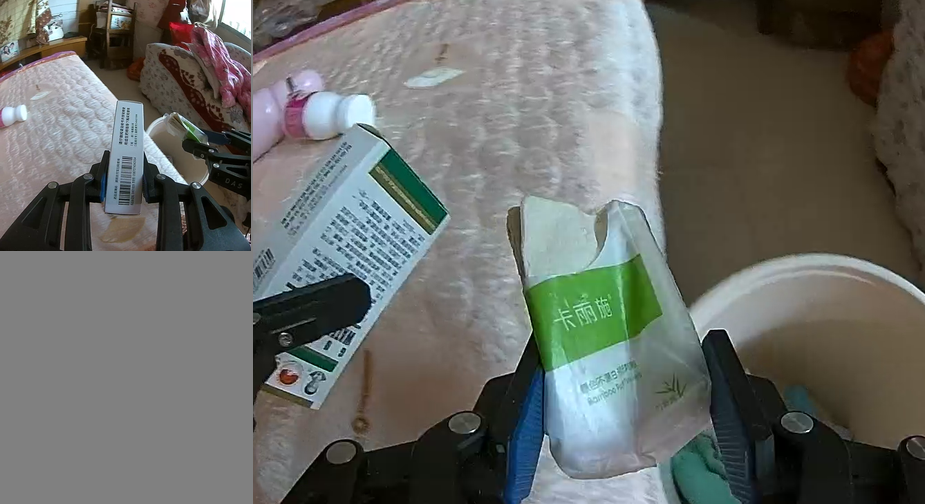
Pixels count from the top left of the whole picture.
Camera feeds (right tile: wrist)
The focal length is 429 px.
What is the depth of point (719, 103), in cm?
104.4
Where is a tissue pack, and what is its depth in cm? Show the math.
Location: (612, 332)
Opposite edges: (536, 343), (690, 315)
Apparent size = √((690 − 536)² + (343 − 315)²) = 157 px
Actual size ≈ 4.1 cm
Depth = focal length × actual size ÷ apparent size = 429 × 4.1 ÷ 157 = 11.2 cm
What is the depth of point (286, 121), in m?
0.314
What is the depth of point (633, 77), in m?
0.363
